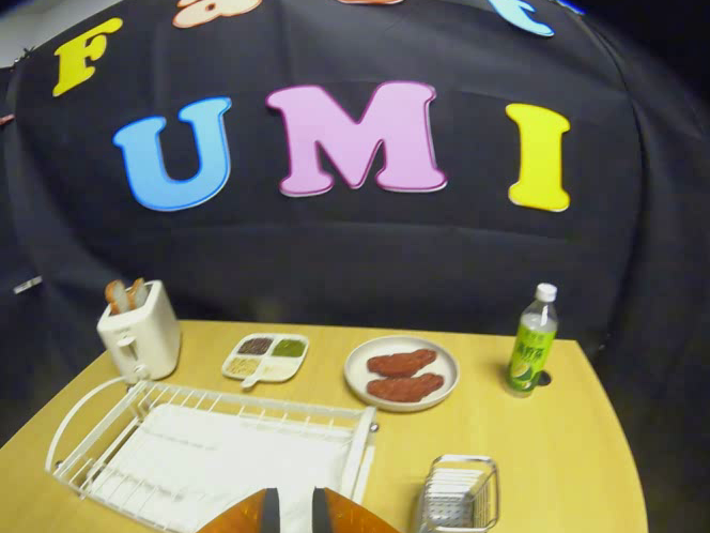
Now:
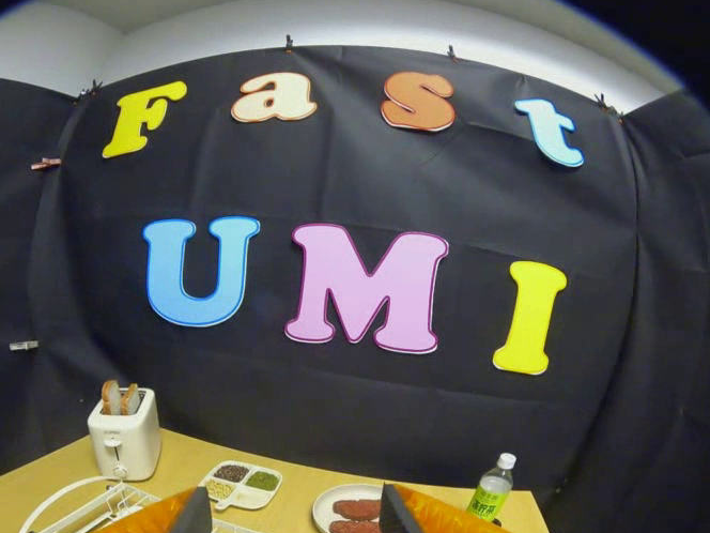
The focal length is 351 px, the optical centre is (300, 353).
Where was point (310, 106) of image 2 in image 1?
[254, 0]
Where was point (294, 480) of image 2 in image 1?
[321, 342]
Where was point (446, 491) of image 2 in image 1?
[485, 339]
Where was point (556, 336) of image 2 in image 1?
[572, 175]
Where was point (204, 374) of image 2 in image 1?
[209, 256]
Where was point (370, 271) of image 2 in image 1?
[357, 119]
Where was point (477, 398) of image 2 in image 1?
[502, 235]
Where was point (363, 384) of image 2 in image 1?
[375, 229]
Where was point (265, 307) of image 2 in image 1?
[255, 172]
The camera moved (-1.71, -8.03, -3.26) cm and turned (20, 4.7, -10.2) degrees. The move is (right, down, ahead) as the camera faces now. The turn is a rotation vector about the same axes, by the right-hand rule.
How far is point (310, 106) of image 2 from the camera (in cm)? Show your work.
Same point in image 1: (254, 0)
Lens distortion: too large to triangulate
Estimated depth: about 63.2 cm
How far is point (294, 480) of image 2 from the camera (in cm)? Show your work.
Same point in image 1: (321, 342)
Lens distortion: too large to triangulate
Estimated depth: about 69.0 cm
